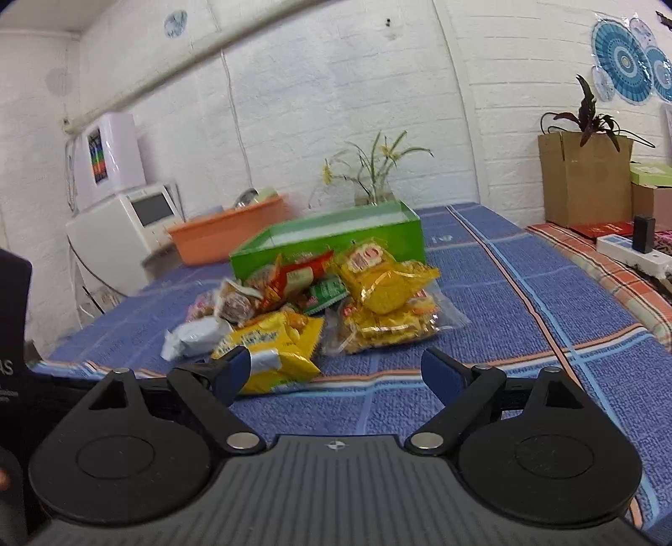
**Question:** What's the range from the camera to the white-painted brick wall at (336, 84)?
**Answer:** 76.0 centimeters

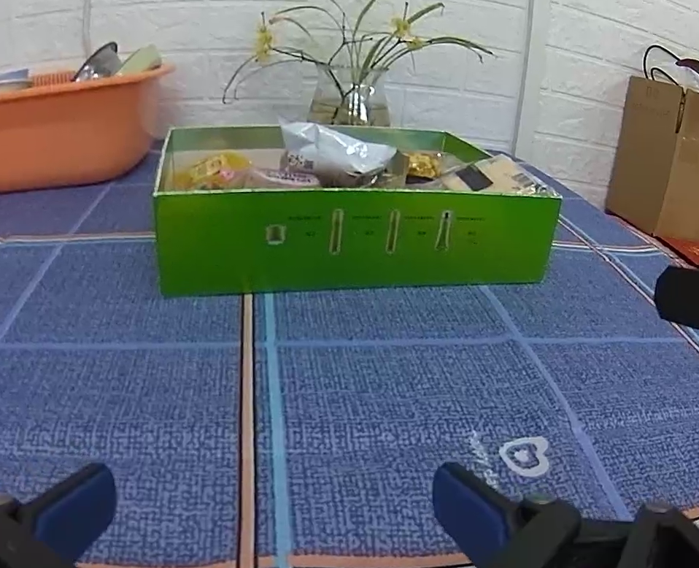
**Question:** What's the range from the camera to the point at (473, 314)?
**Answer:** 33.9 centimeters

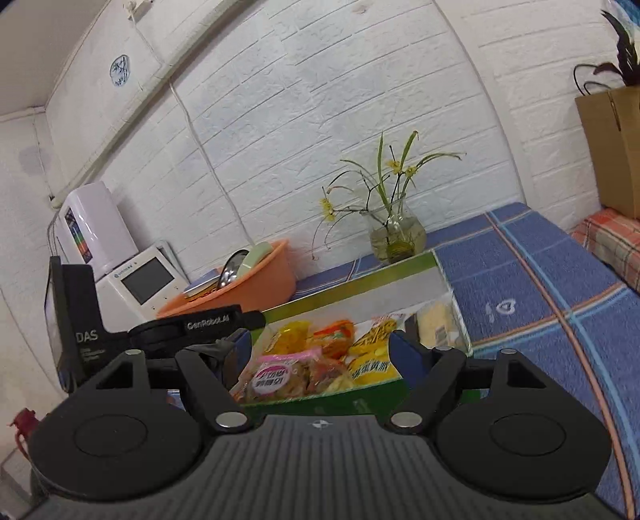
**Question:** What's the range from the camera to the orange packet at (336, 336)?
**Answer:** 37.7 centimeters

